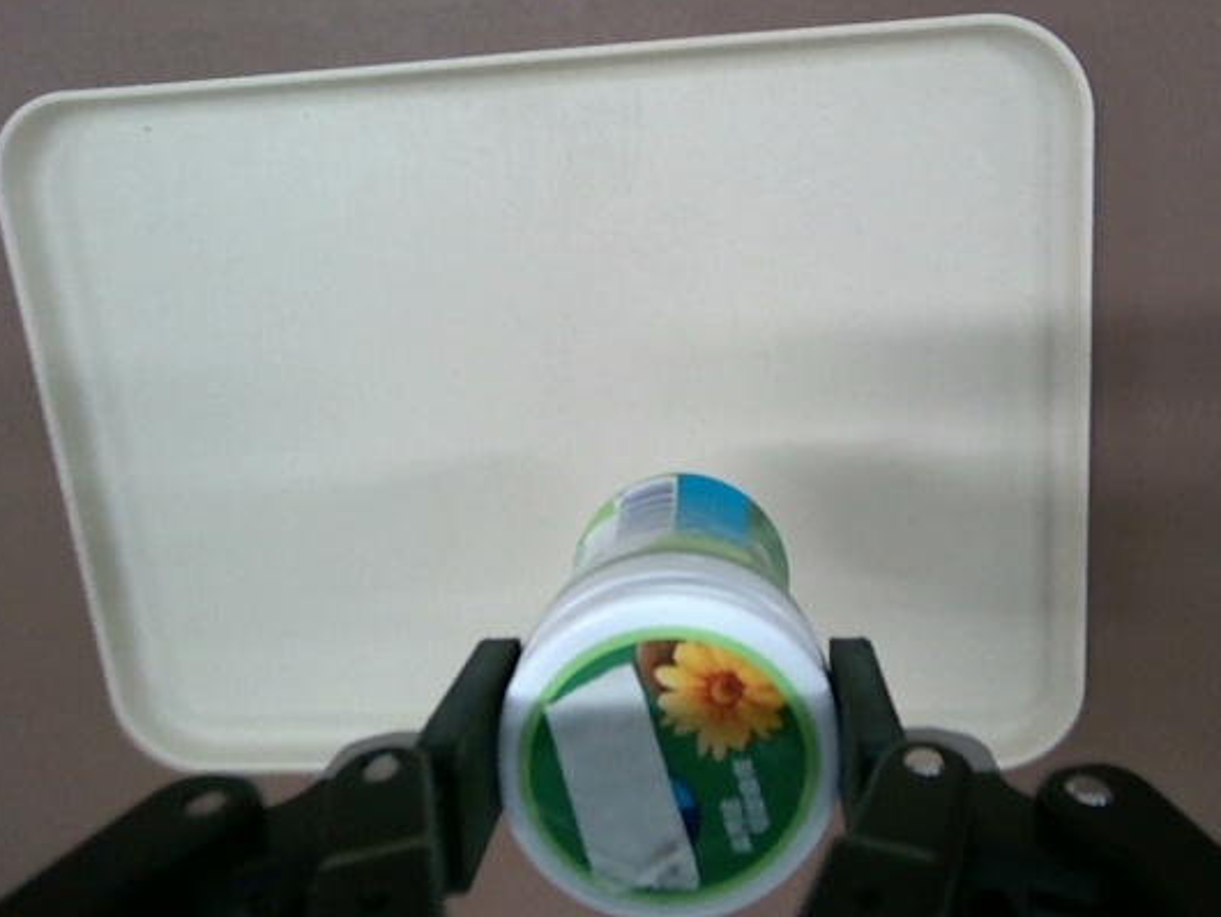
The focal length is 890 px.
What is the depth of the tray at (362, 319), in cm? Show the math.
Actual size ≈ 38.8 cm
Edge pixels: (44, 399), (1088, 389)
Size in the image = √((1088 - 44)² + (399 - 389)²) = 1044 px
Distance = focal length · actual size / size in the image = 890 · 38.8 / 1044 = 33.1 cm
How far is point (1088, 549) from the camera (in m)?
0.32
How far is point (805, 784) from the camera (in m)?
0.14
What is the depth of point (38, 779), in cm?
37.6
